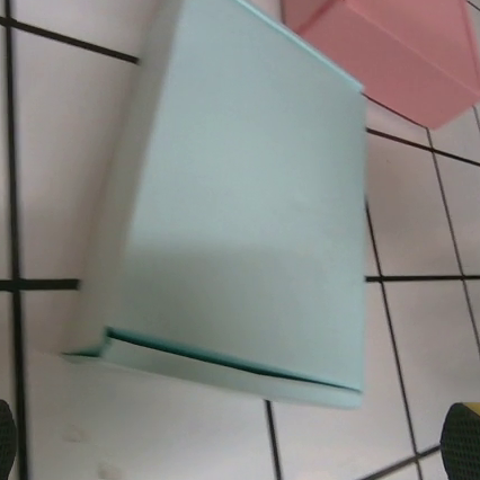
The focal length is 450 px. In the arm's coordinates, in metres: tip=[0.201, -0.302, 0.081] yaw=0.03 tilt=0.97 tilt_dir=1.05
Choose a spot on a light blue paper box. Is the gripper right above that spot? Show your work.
Light blue paper box: at (225, 274)
Spot straight below the gripper: (95, 415)
Gap right in the image ≈ 0.023 m
Gap up in the image ≈ 0.044 m
Image right, in the arm's axes = (cos(yaw), sin(yaw)) = (cos(0.03), sin(0.03)) = (1.000, 0.030)
Image up, in the arm's axes = (-sin(yaw), cos(yaw)) = (-0.030, 1.000)
Move = gap right × image right + gap up × image up = 0.023 × (1.000, 0.030) + 0.044 × (-0.030, 1.000) = (0.022, 0.045) m
New position = tip + move = (0.201, -0.302) + (0.022, 0.045) = (0.223, -0.257) m
Length of the move = √(0.022² + 0.045²) = 0.050 m
Lined up (within 0.02 m)? 0.050 ≥ 0.02, so no
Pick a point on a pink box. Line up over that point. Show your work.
Pink box: at (406, 41)
Spot straight below the gripper: (95, 415)
Gap right in the image ≈ 0.148 m
Gap up in the image ≈ 0.206 m
Image right, in the arm's axes = (cos(yaw), sin(yaw)) = (cos(0.03), sin(0.03)) = (1.000, 0.030)
Image up, in the arm's axes = (-sin(yaw), cos(yaw)) = (-0.030, 1.000)
Move = gap right × image right + gap up × image up = 0.148 × (1.000, 0.030) + 0.206 × (-0.030, 1.000) = (0.142, 0.210) m
New position = tip + move = (0.201, -0.302) + (0.142, 0.210) = (0.343, -0.092) m
Length of the move = √(0.142² + 0.210²) = 0.254 m
Already lined up (within 0.02 m)? 0.254 ≥ 0.02, so no
